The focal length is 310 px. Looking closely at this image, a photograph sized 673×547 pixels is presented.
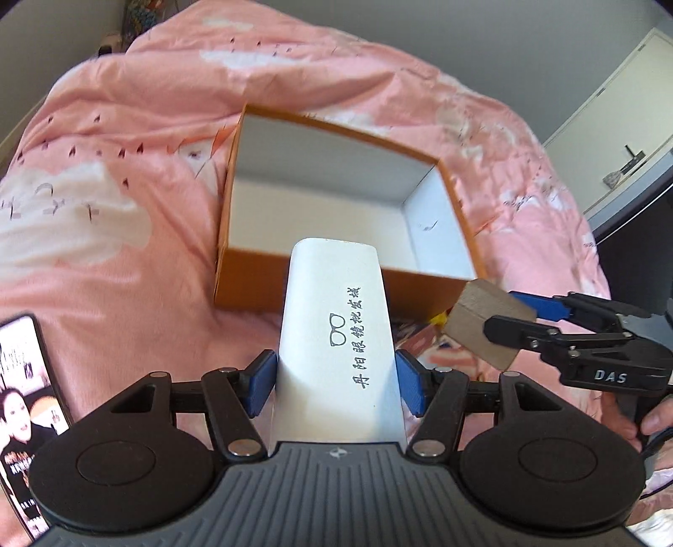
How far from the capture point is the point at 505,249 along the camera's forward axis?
484 mm

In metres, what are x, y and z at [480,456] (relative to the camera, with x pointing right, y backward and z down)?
(0.029, -0.052, 0.036)

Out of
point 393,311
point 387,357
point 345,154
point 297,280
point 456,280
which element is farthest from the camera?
point 345,154

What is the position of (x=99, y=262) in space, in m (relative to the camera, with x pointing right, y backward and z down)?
(-0.192, -0.200, -0.015)

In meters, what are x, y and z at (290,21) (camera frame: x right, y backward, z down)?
(-0.146, -0.713, -0.802)

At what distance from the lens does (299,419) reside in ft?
0.388

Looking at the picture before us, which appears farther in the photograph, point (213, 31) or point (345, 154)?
point (213, 31)

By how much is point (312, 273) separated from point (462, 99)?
113.9 centimetres

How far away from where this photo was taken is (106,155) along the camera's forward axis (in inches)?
10.91

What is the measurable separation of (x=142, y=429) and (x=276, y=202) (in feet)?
1.276

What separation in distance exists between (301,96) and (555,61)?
2.279 meters

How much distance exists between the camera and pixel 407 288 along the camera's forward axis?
319 mm

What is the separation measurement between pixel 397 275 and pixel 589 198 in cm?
235.5

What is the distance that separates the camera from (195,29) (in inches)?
20.65

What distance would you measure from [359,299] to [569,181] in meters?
2.599

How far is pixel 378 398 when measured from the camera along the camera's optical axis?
12.9 cm

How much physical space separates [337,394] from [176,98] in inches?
18.58

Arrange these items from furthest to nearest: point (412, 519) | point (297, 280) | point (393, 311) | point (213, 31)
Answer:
point (213, 31) > point (393, 311) > point (297, 280) > point (412, 519)

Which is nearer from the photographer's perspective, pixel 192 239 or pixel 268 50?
pixel 192 239

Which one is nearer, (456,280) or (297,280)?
(297,280)

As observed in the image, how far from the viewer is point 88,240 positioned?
0.200 metres

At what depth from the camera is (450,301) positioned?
36.8 cm

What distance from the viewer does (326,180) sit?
45.4 centimetres
